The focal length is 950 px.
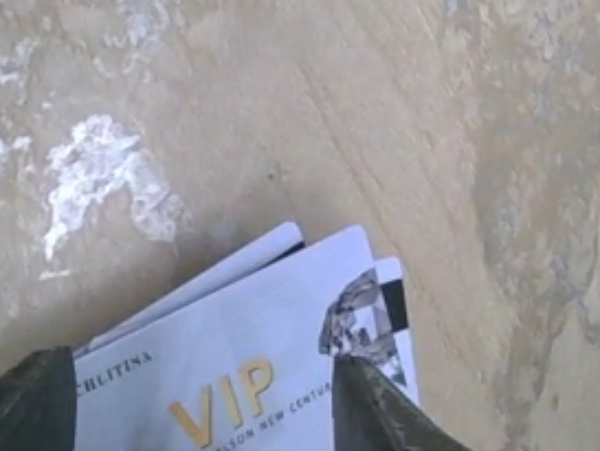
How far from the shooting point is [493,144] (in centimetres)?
28.9

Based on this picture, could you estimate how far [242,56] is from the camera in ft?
0.761

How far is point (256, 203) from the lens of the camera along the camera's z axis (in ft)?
0.769

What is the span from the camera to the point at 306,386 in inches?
8.48

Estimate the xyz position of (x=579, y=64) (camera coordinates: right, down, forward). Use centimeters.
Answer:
(9.1, -5.3, 31.5)

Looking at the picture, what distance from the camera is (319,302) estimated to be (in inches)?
8.58

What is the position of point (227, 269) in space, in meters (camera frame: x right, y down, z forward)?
(-0.017, 0.010, 0.216)

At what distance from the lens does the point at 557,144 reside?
0.308 metres

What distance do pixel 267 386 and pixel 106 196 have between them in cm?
5.5

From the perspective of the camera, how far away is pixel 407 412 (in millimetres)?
115

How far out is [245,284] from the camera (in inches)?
8.13

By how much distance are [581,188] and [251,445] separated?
16.3 centimetres

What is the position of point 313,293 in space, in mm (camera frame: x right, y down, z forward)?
(3, 15, 217)

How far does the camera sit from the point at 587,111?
0.318 metres

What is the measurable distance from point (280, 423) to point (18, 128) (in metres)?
0.086

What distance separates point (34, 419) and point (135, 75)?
115 millimetres

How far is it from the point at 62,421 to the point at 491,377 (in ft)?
0.589
